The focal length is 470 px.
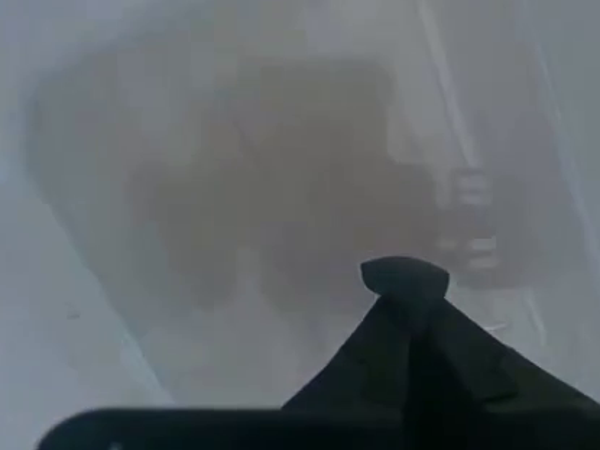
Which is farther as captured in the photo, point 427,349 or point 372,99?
point 372,99

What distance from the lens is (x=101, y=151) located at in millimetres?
110

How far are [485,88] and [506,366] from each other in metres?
0.065

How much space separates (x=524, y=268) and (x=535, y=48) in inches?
2.05

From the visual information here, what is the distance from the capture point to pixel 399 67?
102 millimetres

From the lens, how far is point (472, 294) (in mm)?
115

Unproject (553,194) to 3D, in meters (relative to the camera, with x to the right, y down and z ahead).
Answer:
(0.061, -0.007, 0.108)

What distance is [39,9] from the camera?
4.13 inches

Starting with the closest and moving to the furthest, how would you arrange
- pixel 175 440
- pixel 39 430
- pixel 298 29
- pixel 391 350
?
pixel 175 440
pixel 391 350
pixel 298 29
pixel 39 430

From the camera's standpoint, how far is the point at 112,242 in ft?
0.378

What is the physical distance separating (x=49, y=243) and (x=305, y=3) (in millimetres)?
80

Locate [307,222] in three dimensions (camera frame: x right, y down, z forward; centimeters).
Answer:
(0.2, -0.1, 11.2)

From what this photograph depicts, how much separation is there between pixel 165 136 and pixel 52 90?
0.025m

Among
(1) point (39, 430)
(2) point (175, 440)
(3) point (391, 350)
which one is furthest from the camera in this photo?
(1) point (39, 430)

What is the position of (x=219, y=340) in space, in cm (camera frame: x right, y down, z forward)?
(-2.0, 2.9, 12.1)

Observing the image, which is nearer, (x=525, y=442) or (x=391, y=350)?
(x=525, y=442)

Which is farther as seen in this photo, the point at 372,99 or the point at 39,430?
the point at 39,430

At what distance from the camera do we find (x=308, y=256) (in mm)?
114

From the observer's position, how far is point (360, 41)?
10.2 centimetres

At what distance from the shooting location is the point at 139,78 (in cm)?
10.6

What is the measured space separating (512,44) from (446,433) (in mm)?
82

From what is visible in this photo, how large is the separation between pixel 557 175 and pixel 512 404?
7.2cm

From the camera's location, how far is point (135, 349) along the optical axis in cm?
12.4
